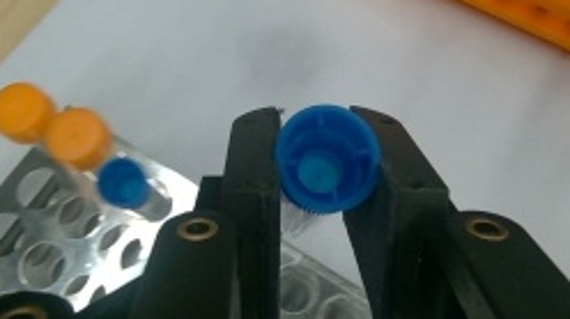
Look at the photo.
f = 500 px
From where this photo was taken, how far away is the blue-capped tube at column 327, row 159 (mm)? 84 mm.
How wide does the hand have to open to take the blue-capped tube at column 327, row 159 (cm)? 1.7 cm.
